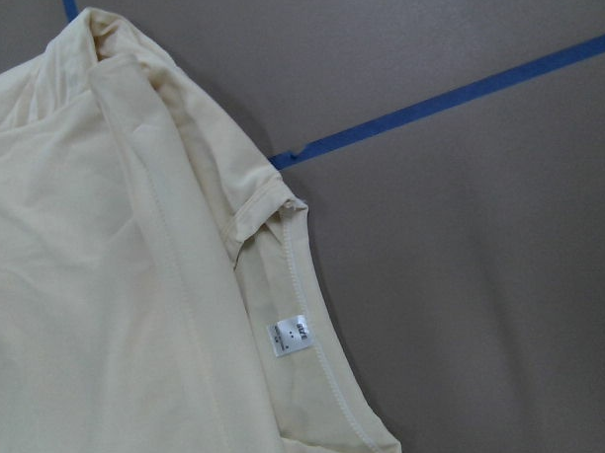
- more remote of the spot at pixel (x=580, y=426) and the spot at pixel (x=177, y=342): The spot at pixel (x=177, y=342).
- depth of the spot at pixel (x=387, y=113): 28.6 cm.
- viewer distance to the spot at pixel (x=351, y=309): 28.1 cm.
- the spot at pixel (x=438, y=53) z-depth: 28.1 cm.
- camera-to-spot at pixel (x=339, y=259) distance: 28.5 cm.
